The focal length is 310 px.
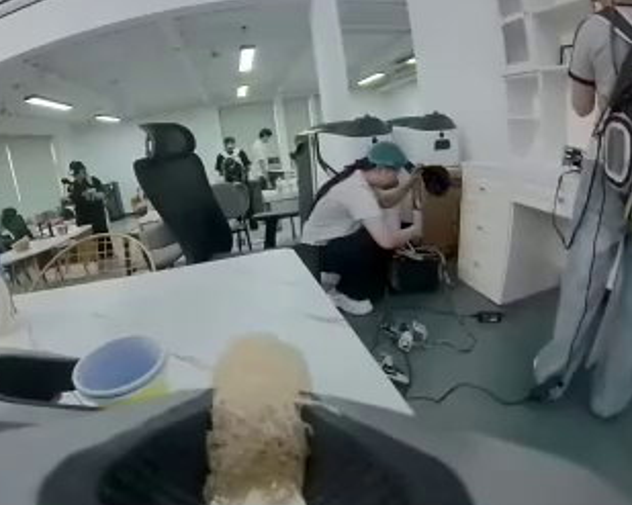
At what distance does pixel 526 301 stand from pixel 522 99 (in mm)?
1170

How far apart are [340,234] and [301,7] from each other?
114.26 inches

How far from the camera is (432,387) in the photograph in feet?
3.679

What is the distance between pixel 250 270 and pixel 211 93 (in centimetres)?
519.0

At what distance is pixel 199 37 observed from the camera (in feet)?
10.120

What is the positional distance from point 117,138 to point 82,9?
10.427 feet

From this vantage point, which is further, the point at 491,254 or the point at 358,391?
the point at 491,254

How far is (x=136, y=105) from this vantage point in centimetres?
420.4

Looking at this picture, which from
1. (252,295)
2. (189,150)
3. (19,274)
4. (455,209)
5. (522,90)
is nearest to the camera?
(252,295)

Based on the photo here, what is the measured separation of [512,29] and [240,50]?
3128mm

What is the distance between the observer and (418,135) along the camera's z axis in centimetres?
215.2

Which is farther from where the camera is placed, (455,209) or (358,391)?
(455,209)

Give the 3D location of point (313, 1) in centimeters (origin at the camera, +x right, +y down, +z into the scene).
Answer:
(5.7, -225.8, 230.9)

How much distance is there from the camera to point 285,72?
184.84 inches

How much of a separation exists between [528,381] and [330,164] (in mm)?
1622

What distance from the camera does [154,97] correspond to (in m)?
4.275

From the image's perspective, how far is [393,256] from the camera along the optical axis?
176.0 cm

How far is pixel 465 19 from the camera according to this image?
6.257 ft

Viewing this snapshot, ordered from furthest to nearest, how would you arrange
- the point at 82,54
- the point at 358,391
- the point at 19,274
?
1. the point at 19,274
2. the point at 82,54
3. the point at 358,391

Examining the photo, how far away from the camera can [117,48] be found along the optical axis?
267.4 centimetres

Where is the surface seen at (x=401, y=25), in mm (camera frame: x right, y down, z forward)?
(1226, -2951, 3493)

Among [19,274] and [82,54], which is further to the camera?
[19,274]

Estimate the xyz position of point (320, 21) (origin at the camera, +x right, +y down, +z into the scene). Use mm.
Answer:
(100, -2073, 2385)
